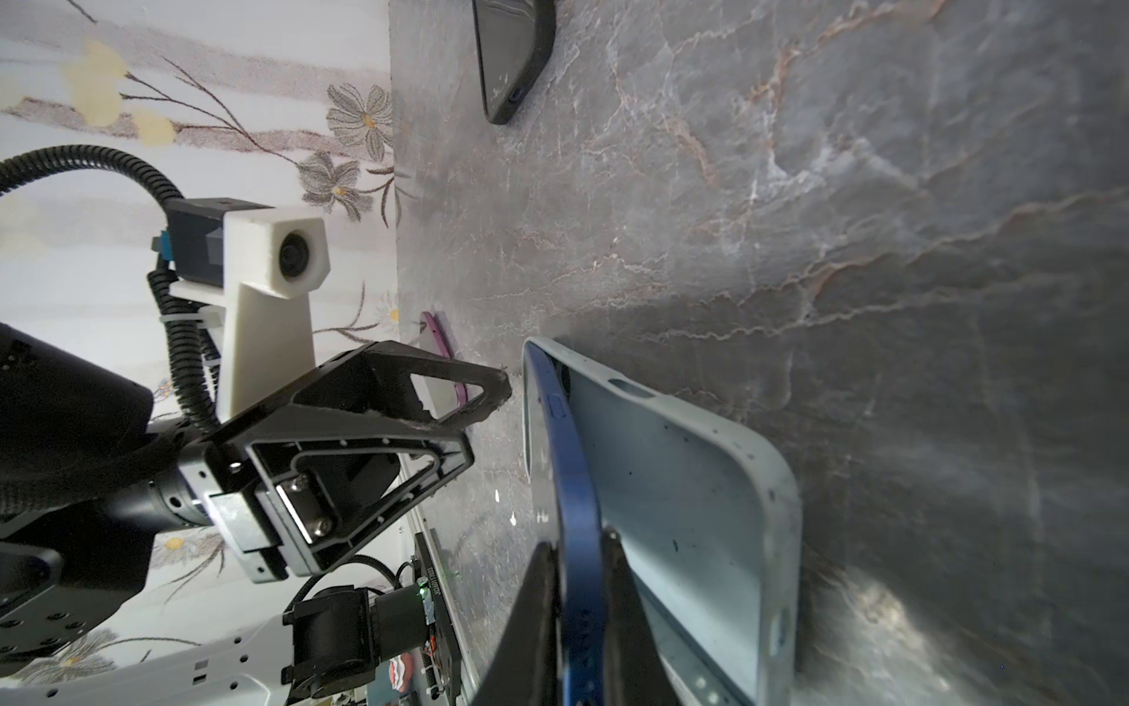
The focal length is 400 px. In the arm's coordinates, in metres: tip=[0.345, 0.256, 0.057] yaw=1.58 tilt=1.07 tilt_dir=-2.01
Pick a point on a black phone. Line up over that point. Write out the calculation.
Black phone: pixel (515, 25)
Where the gripper would land: (714, 510)
Gap right in the image ≈ -0.114 m
Gap up in the image ≈ 0.185 m
Image right, in the arm's axes = (cos(yaw), sin(yaw)) = (cos(1.58), sin(1.58)) = (-0.009, 1.000)
Image up, in the arm's axes = (-sin(yaw), cos(yaw)) = (-1.000, -0.009)
Move = gap right × image right + gap up × image up = -0.114 × (-0.009, 1.000) + 0.185 × (-1.000, -0.009) = (-0.184, -0.116) m
Target = tip + move = (0.345, 0.256) + (-0.184, -0.116) = (0.161, 0.140) m
Length of the move = √((-0.184)² + (-0.116)²) = 0.218 m
Lined up before the move (within 0.02 m)? 0.218 ≥ 0.02, so no
